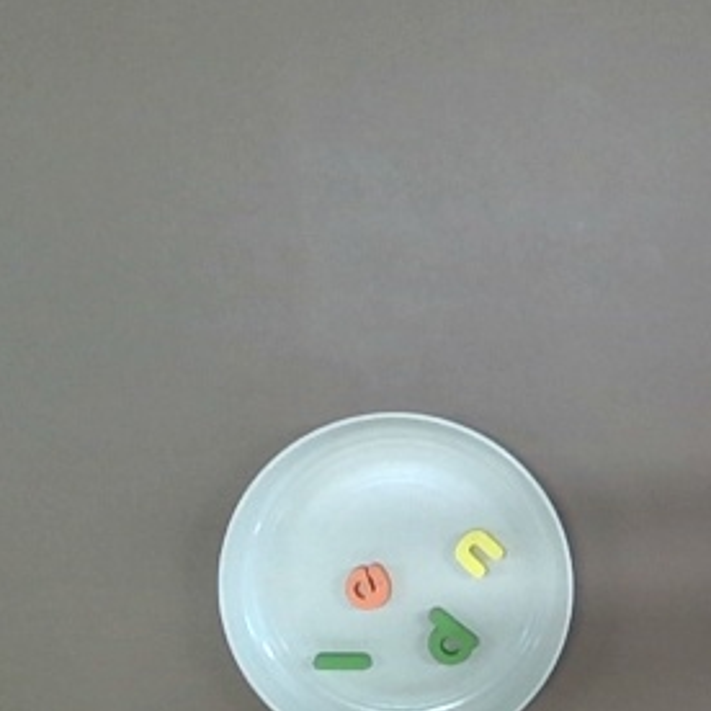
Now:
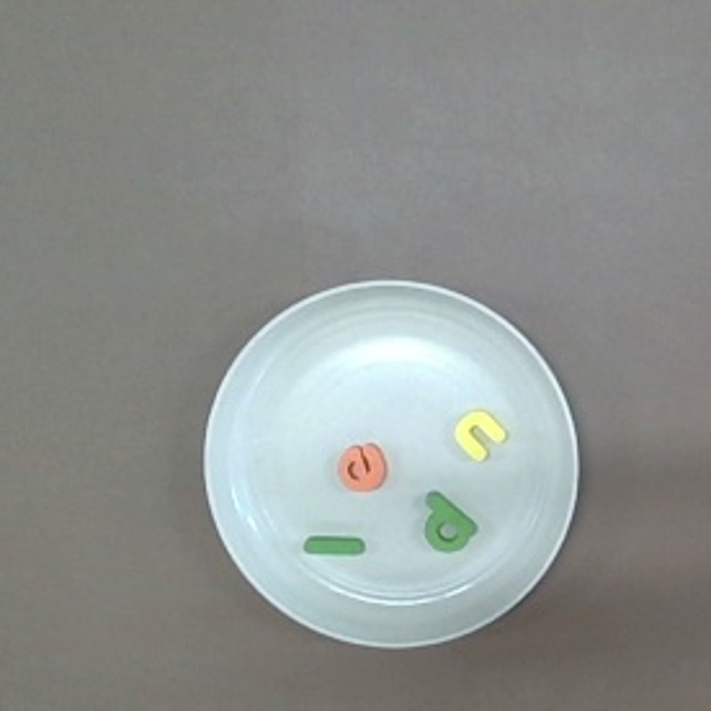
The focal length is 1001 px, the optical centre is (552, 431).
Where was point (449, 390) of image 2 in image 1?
[449, 510]
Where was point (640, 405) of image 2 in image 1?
[630, 520]
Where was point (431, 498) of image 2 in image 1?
[434, 614]
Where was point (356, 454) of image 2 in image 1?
[362, 574]
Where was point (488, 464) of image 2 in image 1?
[487, 581]
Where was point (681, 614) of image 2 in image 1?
out of view
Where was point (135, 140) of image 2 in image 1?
[151, 285]
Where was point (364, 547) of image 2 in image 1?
[371, 662]
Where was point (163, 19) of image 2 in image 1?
[177, 174]
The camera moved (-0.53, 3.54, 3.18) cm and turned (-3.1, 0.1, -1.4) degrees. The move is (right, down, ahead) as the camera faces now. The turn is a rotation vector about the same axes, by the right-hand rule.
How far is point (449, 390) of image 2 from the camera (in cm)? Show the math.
In image 1: (449, 510)
Lens distortion: small
Corrected for the turn = (449, 510) rotated by (3.1, -0.1, 1.4) degrees = (446, 453)
Disparity in y = 453 - 390 = 63 px
Pixels from centre = 453 - 431 = 22 px
Depth = (focal length * move down - pixels from centre * move ahead) / disparity = (1001 * 3.54 - 22 * 3.18) / 63 = (3543.54 - 69.96) / 63 = 3473.58 / 63 = 55.1 cm
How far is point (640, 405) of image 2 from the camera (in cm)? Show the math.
In image 1: (630, 520)
Lens distortion: small
Corrected for the turn = (630, 520) rotated by (3.1, -0.1, 1.4) degrees = (626, 467)
Disparity in y = 467 - 405 = 62 px
Pixels from centre = 467 - 431 = 36 px
Depth = (focal length * move down - pixels from centre * move ahead) / disparity = (1001 * 3.54 - 36 * 3.18) / 62 = (3543.54 - 114.48) / 62 = 3429.06 / 62 = 55.3 cm
